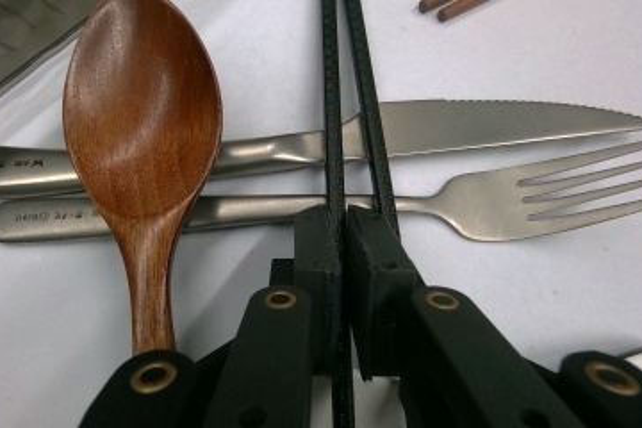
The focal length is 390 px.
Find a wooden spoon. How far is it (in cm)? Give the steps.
Position in the image: (141, 90)
Endpoints: (81, 177), (205, 177)
Size in the image = 205 - 81 = 124 px
Actual size ≈ 3.3 cm
Distance from the camera = focal length * actual size / size in the image = 390 * 3.3 / 124 = 10.4 cm
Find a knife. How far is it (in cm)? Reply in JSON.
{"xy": [437, 125], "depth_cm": 12.6}
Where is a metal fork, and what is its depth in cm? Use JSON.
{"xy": [502, 204], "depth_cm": 12.0}
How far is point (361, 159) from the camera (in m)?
0.122
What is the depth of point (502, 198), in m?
0.120
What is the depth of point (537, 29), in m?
0.152
